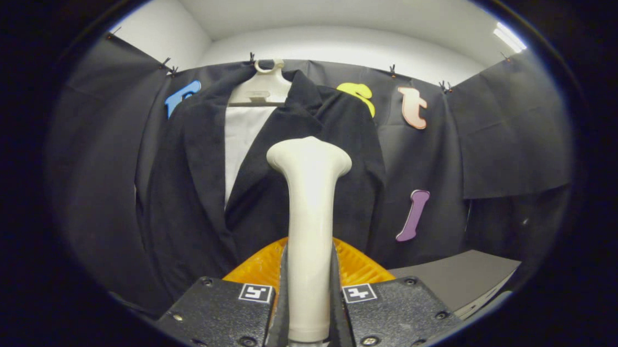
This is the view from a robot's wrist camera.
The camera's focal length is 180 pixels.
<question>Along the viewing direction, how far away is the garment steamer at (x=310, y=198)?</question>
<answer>The camera is 12.9 centimetres from the garment steamer at (x=310, y=198).</answer>
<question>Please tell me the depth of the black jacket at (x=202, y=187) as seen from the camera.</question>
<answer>Roughly 20.5 centimetres.</answer>
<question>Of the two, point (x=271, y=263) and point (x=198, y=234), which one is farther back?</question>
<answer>Point (x=198, y=234) is the farther one.</answer>
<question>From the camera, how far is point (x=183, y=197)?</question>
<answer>That's 21.2 centimetres.</answer>
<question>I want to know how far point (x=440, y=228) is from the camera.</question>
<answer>70.6 centimetres or so.</answer>
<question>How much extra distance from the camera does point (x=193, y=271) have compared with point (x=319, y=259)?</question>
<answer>Estimated 8.1 centimetres.</answer>
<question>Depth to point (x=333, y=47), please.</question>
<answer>Roughly 86.8 centimetres from the viewpoint.</answer>
